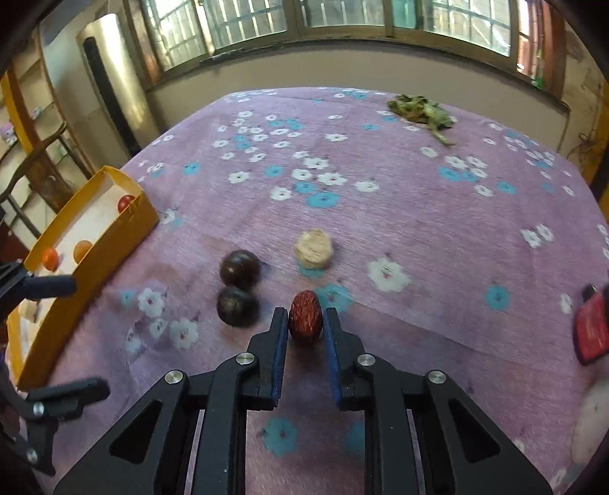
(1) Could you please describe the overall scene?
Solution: A black two-fingered gripper holds a wrinkled, reddish-brown item above a table covered with a purple floral cloth. Two dark round objects and a pale chunk lie nearby, while a yellow box containing small round items stands to the left. Windows line the wall in the background.
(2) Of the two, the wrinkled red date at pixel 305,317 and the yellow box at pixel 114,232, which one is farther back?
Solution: The yellow box.
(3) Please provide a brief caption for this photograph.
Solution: Robotic gripper holding a wrinkled reddish item
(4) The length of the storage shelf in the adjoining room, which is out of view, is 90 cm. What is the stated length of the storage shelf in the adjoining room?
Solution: The stated length of the storage shelf is 90 cm.
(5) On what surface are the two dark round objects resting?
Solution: A purple floral tablecloth
